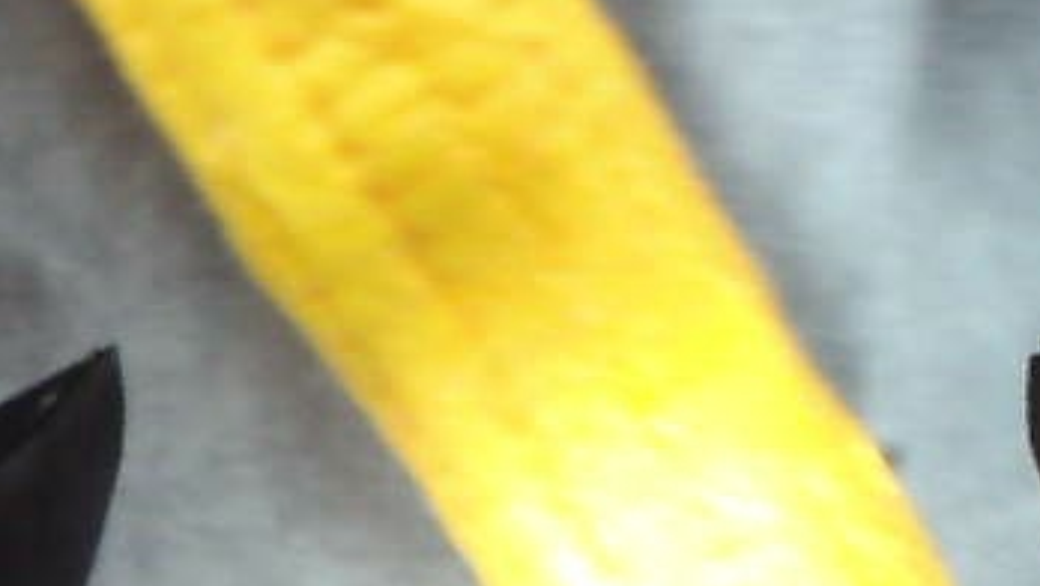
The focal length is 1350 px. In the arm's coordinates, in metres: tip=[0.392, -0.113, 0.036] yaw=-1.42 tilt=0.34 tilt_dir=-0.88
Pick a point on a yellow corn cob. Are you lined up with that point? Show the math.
Yellow corn cob: pixel (416, 127)
Where the gripper would land: (580, 389)
Offset right in the image ~ -0.017 m
Offset up in the image ~ 0.029 m
Image right, in the arm's axes = (cos(yaw), sin(yaw)) = (cos(-1.42), sin(-1.42)) = (0.150, -0.989)
Image up, in the arm's axes = (-sin(yaw), cos(yaw)) = (0.989, 0.150)
Move = offset right * image right + offset up * image up = -0.017 * (0.150, -0.989) + 0.029 * (0.989, 0.150) = (0.026, 0.021) m
Goal = tip + move = (0.392, -0.113) + (0.026, 0.021) = (0.418, -0.092) m
Length of the move = sqrt(0.026**2 + 0.021**2) = 0.033 m
Lined up (within 0.02 m)? 0.033 >= 0.02, so no
